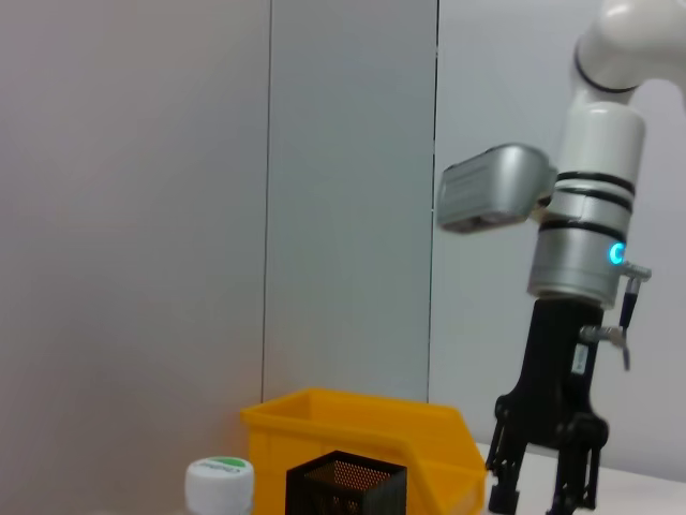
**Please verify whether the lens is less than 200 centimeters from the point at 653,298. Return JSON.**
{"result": true}

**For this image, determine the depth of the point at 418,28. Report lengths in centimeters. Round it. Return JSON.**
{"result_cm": 101}

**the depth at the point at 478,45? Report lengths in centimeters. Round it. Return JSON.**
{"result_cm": 103}

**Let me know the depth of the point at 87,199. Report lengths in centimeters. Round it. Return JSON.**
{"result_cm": 54}

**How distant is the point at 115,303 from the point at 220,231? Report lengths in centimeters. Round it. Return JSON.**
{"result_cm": 14}

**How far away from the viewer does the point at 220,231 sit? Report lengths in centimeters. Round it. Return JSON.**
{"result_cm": 67}

